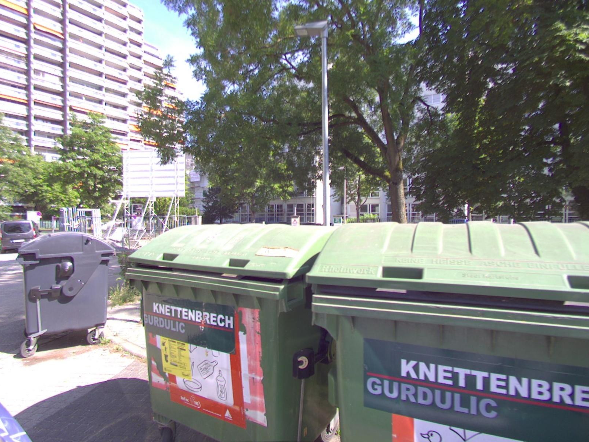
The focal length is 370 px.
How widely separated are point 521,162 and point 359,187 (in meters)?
32.9

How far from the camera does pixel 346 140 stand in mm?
14267

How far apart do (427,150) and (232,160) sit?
10055 millimetres

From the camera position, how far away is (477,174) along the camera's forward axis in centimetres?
1465

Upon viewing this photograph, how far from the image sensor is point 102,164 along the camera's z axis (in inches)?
1230

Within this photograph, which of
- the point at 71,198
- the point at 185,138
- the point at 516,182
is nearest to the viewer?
the point at 185,138

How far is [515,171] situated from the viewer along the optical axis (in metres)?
13.1

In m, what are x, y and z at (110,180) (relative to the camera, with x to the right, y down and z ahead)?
(-17.38, -3.75, 34.05)

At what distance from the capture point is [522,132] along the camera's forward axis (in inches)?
523

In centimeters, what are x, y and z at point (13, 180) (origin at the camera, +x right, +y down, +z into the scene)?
(-2718, -380, 3442)

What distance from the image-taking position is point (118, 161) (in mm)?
31662

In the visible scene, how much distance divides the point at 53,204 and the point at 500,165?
55.3 m

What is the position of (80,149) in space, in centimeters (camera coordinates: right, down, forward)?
(-1990, -645, 3336)

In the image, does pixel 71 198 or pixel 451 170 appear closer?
pixel 451 170

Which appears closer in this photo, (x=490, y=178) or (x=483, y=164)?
(x=483, y=164)

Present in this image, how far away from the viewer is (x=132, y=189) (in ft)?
90.1

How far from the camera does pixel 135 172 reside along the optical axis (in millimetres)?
27432

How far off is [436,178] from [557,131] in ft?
20.9

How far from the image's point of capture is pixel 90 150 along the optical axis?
31856 millimetres

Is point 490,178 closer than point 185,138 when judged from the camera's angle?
No

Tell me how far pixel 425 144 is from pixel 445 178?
18.3ft

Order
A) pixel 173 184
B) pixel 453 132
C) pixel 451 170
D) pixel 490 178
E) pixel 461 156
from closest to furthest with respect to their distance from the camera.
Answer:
pixel 451 170 < pixel 461 156 < pixel 490 178 < pixel 453 132 < pixel 173 184

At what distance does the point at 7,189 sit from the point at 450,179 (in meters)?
37.3
